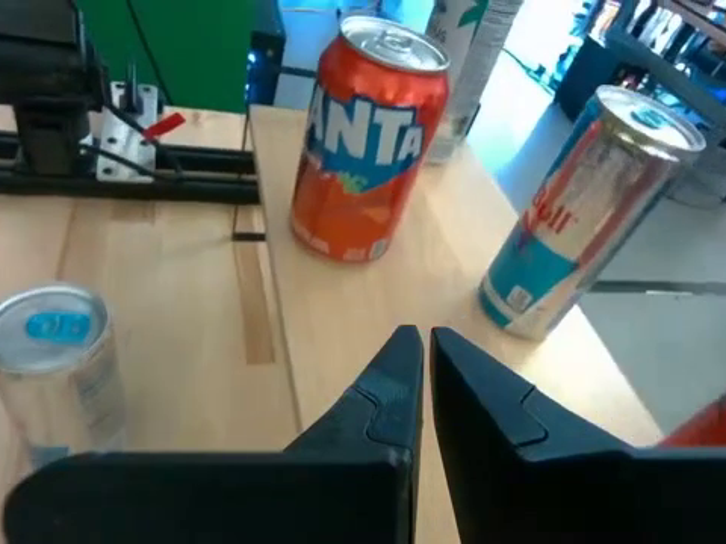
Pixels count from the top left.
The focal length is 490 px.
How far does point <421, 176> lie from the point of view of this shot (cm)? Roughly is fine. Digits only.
38

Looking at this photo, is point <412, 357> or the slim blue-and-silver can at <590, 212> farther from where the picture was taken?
slim blue-and-silver can at <590, 212>

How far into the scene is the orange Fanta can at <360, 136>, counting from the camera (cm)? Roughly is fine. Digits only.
23

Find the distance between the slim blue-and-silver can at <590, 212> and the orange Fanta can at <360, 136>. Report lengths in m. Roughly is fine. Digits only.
0.11

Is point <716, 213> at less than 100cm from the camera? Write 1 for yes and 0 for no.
0

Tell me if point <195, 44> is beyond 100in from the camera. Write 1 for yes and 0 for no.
0

